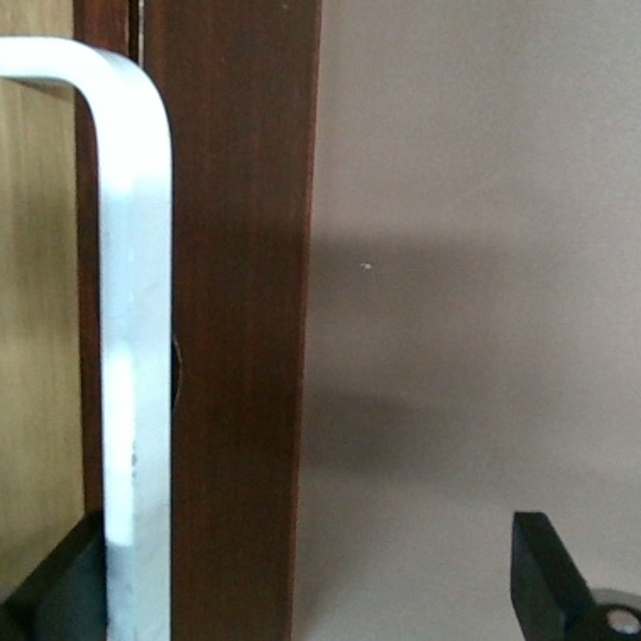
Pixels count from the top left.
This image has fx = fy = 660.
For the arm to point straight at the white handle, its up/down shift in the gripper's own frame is 10.2 cm up.
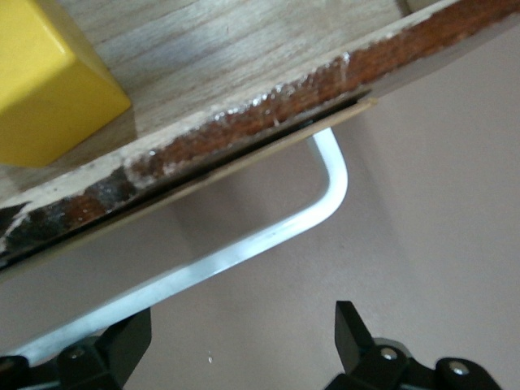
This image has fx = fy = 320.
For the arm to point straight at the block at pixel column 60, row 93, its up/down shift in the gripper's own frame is 11.0 cm up.
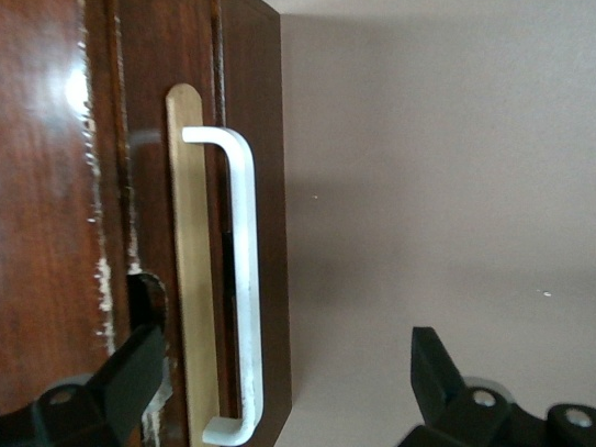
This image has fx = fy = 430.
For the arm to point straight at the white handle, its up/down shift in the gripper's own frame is 6.8 cm down.
